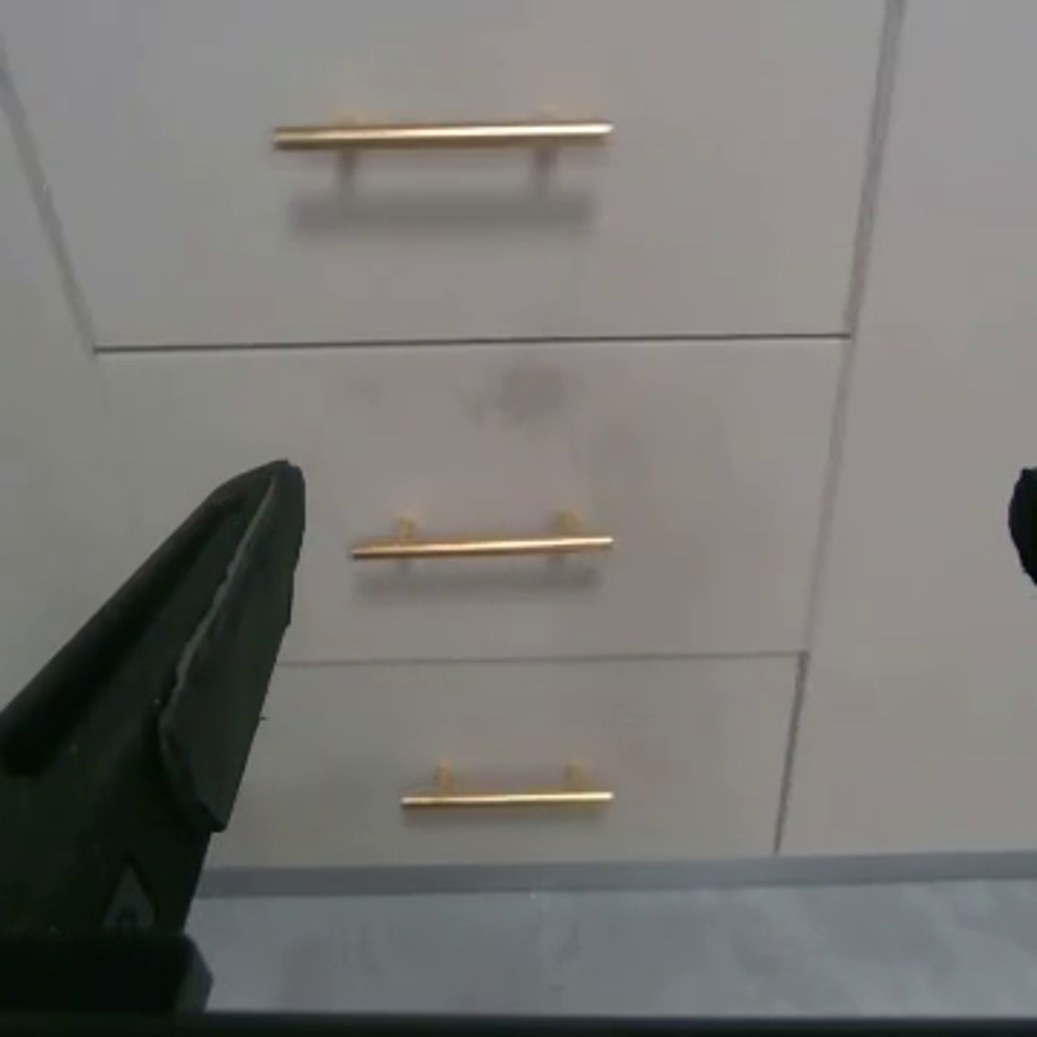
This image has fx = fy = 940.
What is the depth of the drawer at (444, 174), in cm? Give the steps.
Physical size: about 40.1 cm
Opposite edges: (41, 174), (862, 174)
Apparent size = 862 - 41 = 821 px
Depth = focal length * physical size / apparent size = 940 * 40.1 / 821 = 45.9 cm
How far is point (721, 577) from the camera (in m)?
0.621
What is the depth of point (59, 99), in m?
0.432
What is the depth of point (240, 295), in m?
0.492
